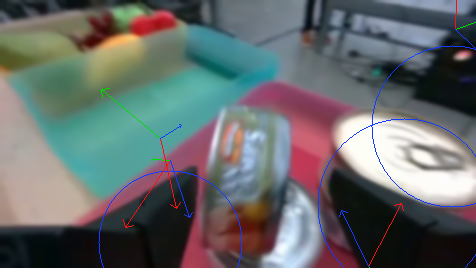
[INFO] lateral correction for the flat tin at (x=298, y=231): Right.
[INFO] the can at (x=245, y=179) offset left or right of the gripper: Left by 0.008 meters.
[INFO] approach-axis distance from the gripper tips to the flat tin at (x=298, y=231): 0.031 meters.
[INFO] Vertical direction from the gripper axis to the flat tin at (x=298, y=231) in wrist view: Down.
